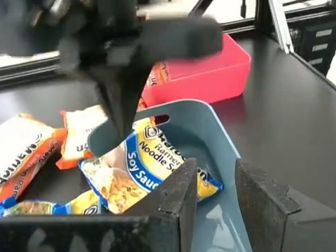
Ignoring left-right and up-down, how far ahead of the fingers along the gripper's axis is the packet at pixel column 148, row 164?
11.2 centimetres from the fingertips.
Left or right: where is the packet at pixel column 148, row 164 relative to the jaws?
The packet at pixel column 148, row 164? left.
